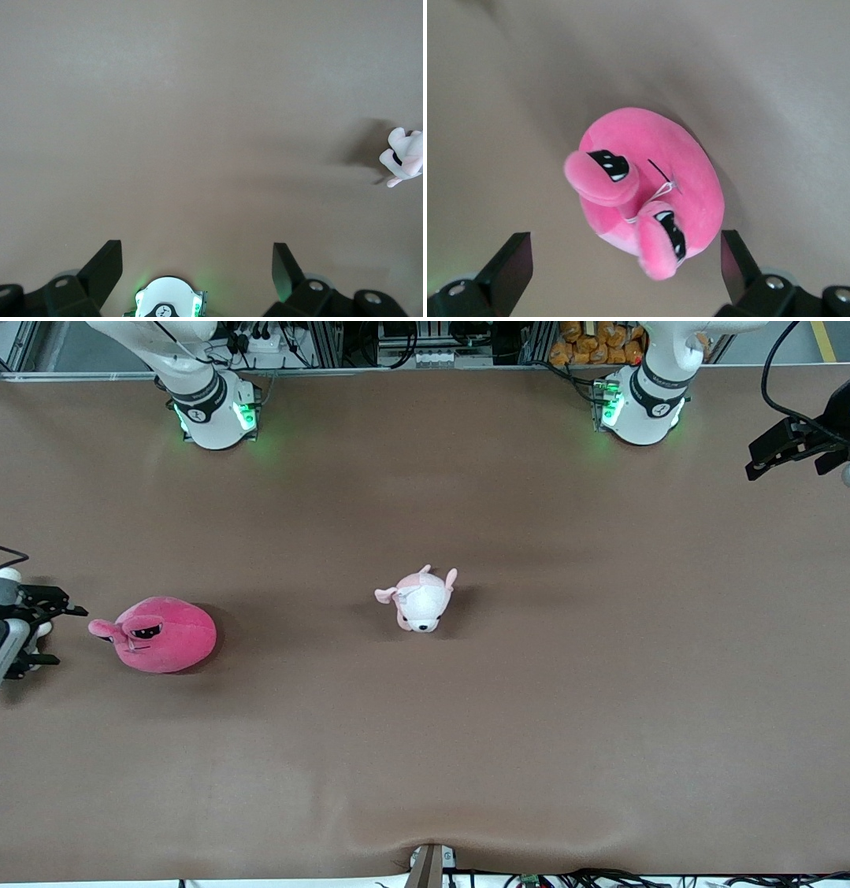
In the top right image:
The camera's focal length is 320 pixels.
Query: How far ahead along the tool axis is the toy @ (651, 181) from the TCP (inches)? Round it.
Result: 5
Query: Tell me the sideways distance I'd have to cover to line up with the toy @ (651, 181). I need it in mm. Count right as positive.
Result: 15
